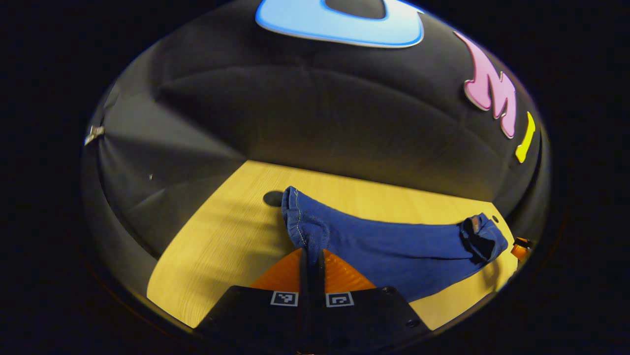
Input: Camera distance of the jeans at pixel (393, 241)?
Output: 0.235 m
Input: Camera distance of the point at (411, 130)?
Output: 0.255 m
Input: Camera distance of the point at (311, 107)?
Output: 0.255 m
